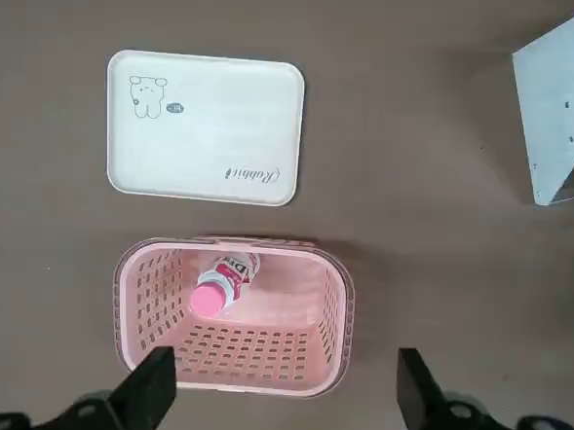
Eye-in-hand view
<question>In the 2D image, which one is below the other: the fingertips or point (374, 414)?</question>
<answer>point (374, 414)</answer>
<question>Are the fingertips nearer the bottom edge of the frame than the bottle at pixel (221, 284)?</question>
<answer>yes</answer>
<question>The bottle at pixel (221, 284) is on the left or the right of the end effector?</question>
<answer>left</answer>
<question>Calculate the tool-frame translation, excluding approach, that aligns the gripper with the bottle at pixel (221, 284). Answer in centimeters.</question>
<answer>10.0cm to the left / 5.0cm down</answer>
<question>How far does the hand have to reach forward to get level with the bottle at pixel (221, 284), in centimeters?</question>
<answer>around 29.0cm</answer>
